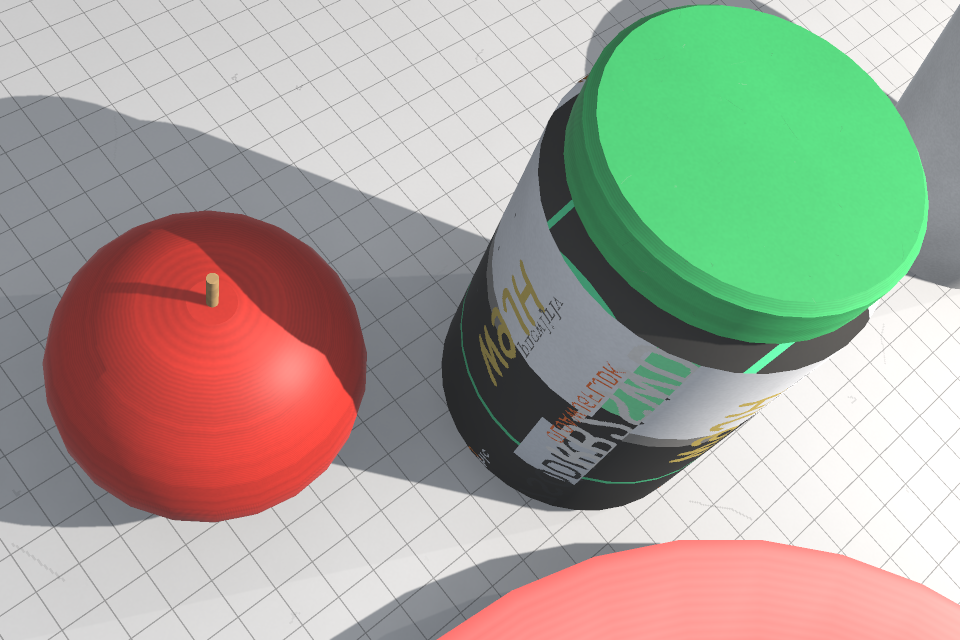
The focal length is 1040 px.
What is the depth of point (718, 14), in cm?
20.4
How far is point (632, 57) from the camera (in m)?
0.193
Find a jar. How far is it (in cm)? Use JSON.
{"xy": [679, 253], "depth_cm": 17.6}
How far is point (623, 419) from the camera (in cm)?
21.8
